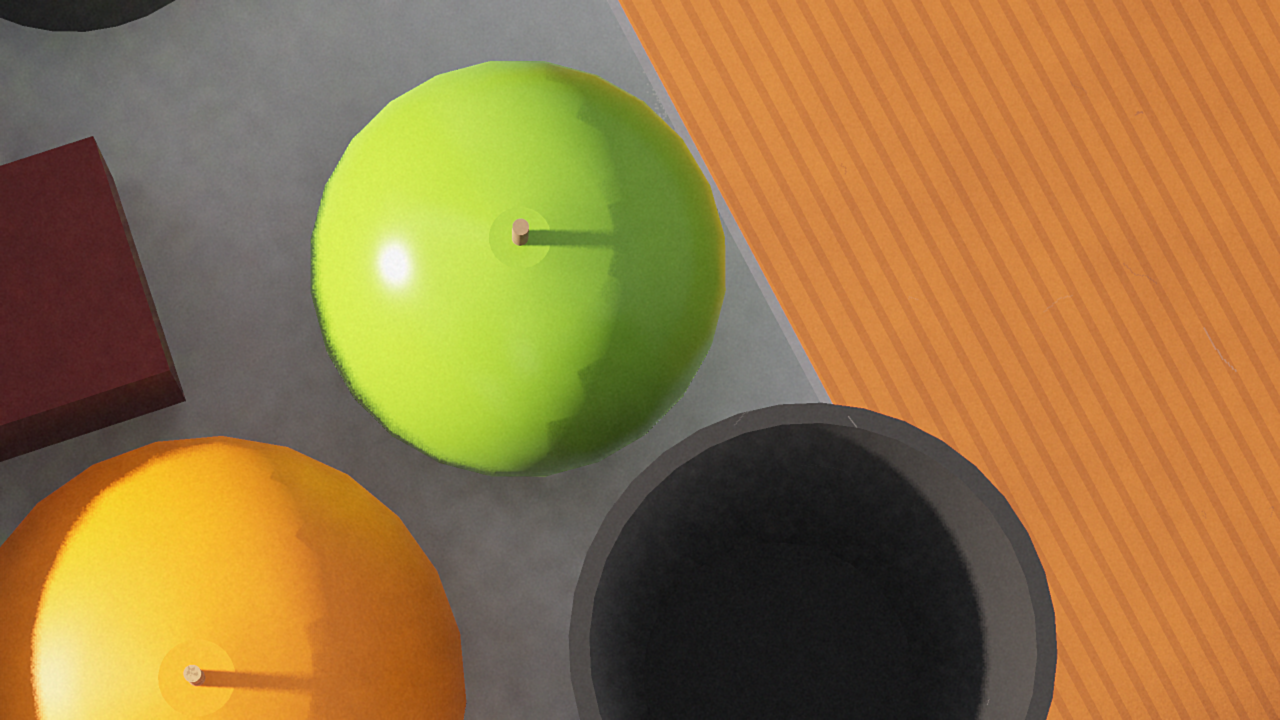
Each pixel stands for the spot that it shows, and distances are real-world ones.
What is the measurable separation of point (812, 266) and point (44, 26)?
0.882 m

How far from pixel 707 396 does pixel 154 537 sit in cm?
11.3

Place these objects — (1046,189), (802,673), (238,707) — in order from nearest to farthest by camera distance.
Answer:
(238,707)
(802,673)
(1046,189)

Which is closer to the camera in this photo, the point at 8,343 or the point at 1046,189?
the point at 8,343

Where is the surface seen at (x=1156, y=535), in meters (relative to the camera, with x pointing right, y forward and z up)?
(0.187, 1.576, -0.064)

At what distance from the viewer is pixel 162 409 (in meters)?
0.713

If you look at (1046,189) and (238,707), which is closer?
(238,707)

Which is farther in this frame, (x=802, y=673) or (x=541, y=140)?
(x=802, y=673)

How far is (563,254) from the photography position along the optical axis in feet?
2.159

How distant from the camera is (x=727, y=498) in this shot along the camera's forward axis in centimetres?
67.2

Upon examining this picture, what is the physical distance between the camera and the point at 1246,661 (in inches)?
61.87

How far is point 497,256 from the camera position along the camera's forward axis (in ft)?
2.156

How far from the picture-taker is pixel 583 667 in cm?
63.1

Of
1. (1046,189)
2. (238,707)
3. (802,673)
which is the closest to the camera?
(238,707)

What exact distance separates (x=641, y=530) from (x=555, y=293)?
0.039 metres

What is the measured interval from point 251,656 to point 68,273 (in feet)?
0.251

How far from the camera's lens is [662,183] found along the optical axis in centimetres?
66.8

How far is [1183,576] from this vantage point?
157.5 cm

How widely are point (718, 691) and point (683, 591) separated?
0.056 ft

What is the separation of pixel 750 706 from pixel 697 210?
86 mm

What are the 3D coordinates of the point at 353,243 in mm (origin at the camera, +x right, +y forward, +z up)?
(-44, 667, 18)

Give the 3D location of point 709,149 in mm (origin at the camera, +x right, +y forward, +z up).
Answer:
(25, 1589, 77)

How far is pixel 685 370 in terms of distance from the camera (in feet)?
2.220
